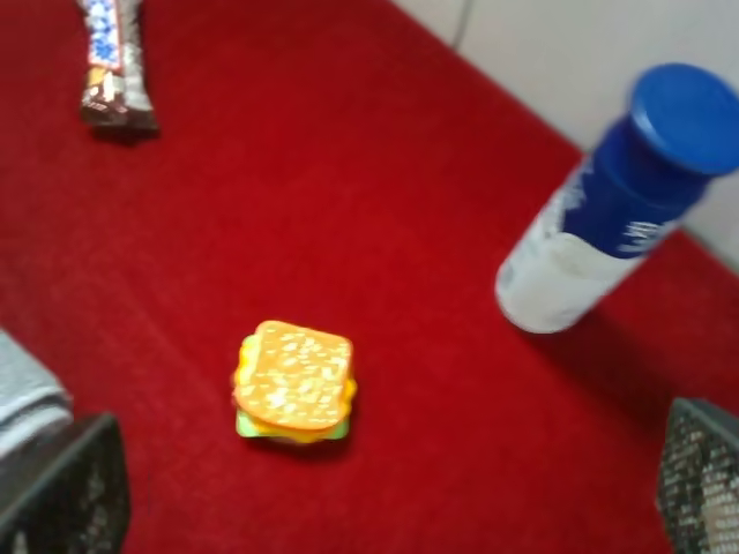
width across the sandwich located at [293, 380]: 2.3 inches
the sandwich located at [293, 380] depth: 13.3 inches
